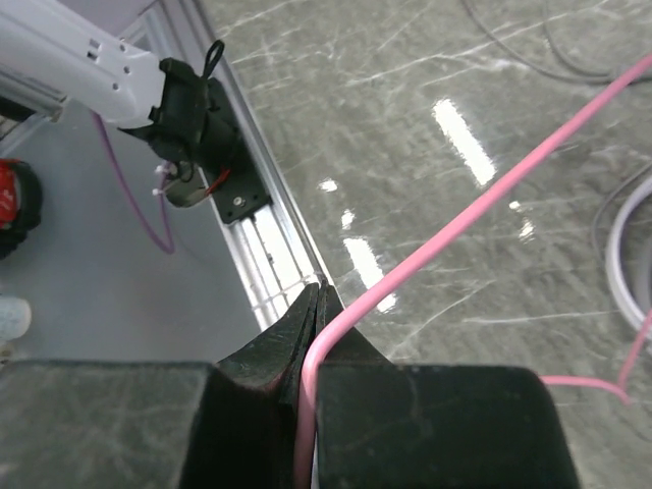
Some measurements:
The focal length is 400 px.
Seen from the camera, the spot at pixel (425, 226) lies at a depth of 0.41 m.
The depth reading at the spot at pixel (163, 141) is 0.40 m.
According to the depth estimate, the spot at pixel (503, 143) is 0.40 m from the camera.
